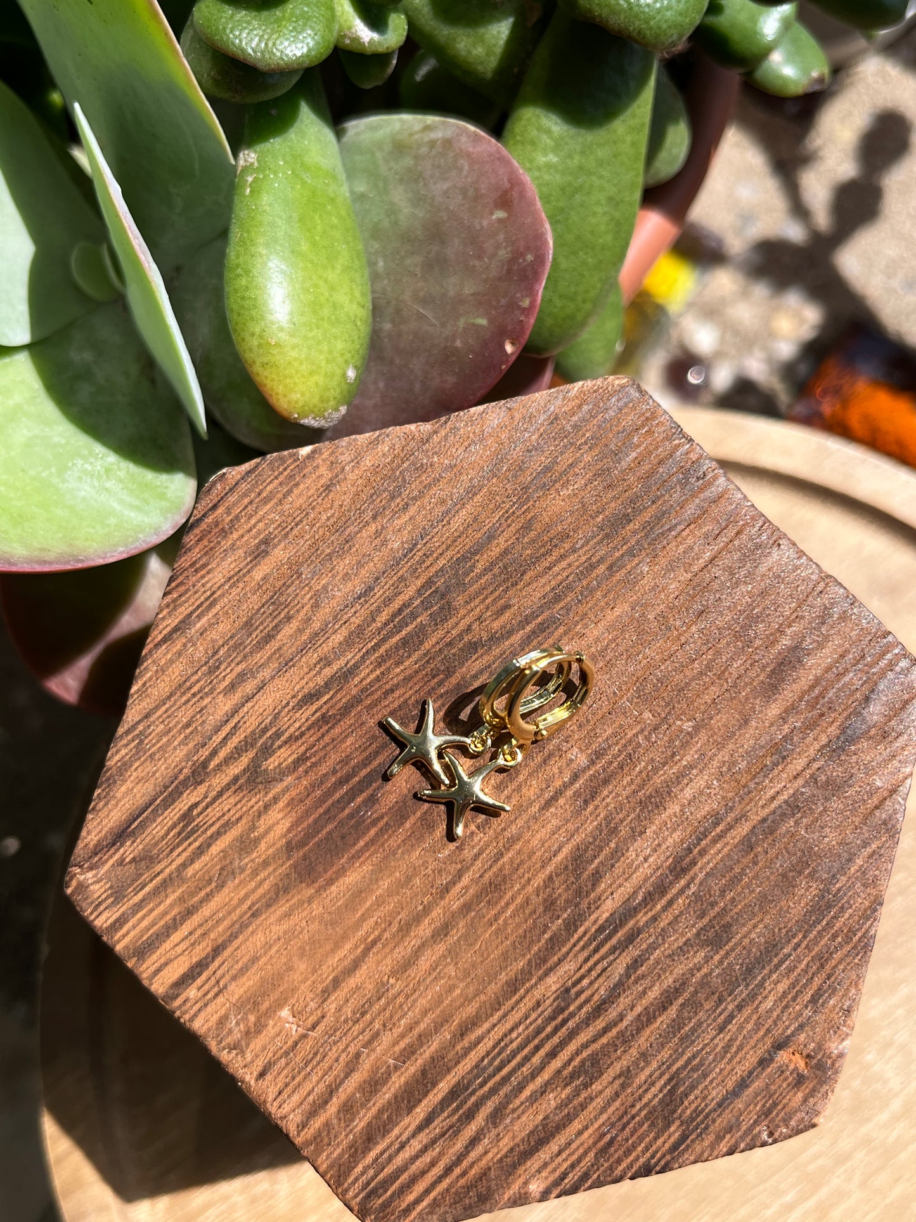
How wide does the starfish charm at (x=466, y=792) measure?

Roughly 1.2 centimetres.

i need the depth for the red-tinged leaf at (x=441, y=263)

Somewhere near 18.5 centimetres.

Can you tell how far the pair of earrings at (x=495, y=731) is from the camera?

Looks like 18.2 centimetres.

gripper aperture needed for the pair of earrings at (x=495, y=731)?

Maybe 1.4 centimetres.

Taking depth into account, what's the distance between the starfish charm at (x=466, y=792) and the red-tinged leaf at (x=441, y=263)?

Estimated: 6.7 centimetres.

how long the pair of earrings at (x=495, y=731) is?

It's 2.7 centimetres long.

